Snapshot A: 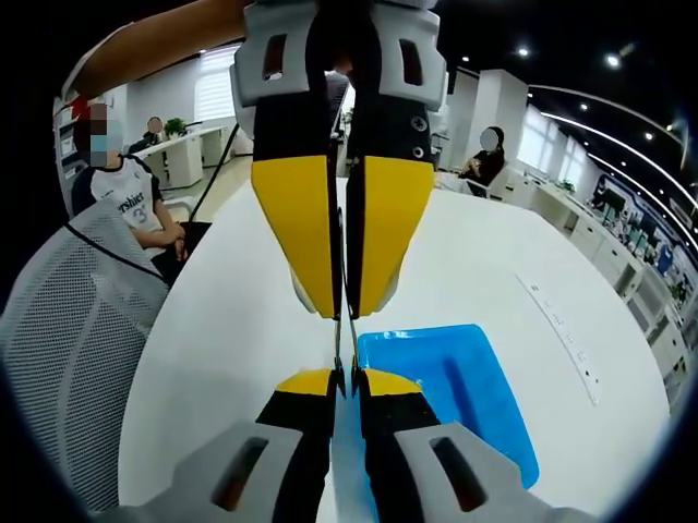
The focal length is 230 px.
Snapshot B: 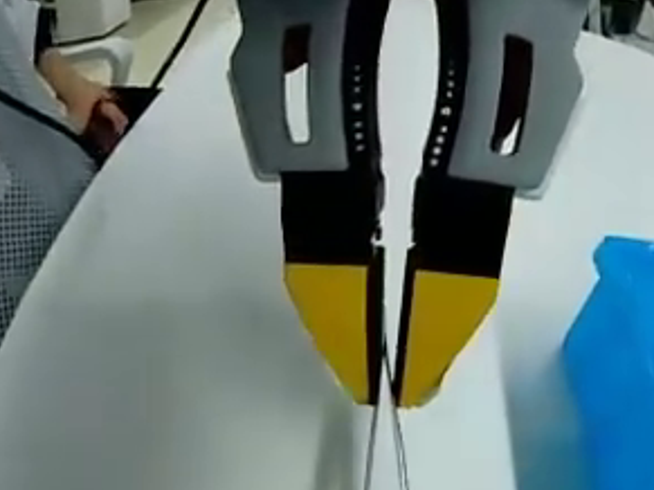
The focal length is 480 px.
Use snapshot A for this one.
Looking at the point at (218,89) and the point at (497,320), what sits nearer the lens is the point at (497,320).
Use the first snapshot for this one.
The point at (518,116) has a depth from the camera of 106.3 inches.
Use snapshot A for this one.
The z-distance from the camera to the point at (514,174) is 101.3 inches.
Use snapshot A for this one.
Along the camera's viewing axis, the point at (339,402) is 6.9 inches out.
